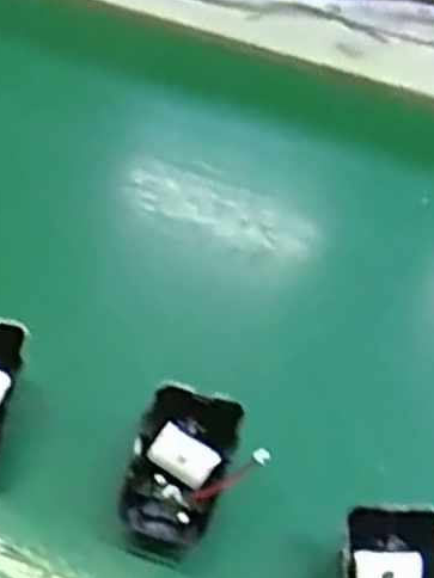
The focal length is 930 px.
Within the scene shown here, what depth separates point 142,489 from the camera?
0.406 m

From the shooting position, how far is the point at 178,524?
40.6cm

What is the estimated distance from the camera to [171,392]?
419 mm

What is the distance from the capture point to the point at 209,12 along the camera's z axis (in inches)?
25.91

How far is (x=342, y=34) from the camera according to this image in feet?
2.151

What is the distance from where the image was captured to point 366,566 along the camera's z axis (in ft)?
1.282

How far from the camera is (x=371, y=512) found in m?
0.388
